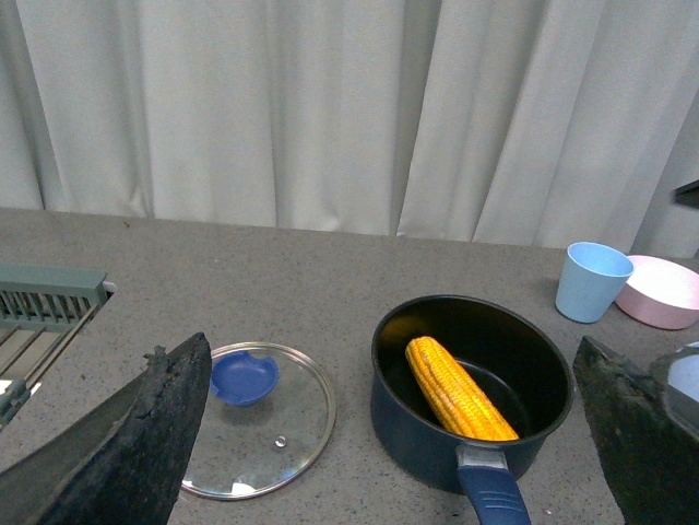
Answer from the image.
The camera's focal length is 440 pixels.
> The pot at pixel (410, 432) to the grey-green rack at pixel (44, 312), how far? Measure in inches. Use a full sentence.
Taking depth into account, the pot at pixel (410, 432) and the grey-green rack at pixel (44, 312) are 21.1in apart.
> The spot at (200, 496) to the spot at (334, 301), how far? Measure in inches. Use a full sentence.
Taking depth into account, the spot at (200, 496) and the spot at (334, 301) are 11.0in apart.
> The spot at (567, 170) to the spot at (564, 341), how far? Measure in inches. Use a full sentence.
Taking depth into account, the spot at (567, 170) and the spot at (564, 341) are 10.8in apart.
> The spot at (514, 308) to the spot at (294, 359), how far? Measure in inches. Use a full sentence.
Taking depth into account, the spot at (514, 308) and the spot at (294, 359) are 11.9in apart.
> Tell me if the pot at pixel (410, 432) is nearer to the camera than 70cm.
Yes
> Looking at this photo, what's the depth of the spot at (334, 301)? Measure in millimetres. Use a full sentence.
In camera coordinates, the spot at (334, 301) has a depth of 563mm.
